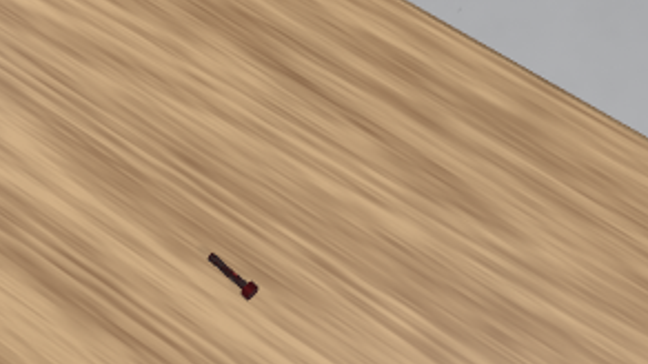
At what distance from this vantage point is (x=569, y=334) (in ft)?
1.251

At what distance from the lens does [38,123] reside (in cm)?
42.3

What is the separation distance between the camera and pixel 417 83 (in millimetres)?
408

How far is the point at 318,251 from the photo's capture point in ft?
1.307

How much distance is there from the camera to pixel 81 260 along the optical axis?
40.8 cm

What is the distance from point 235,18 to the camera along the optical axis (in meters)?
0.423

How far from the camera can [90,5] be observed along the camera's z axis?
1.415 feet
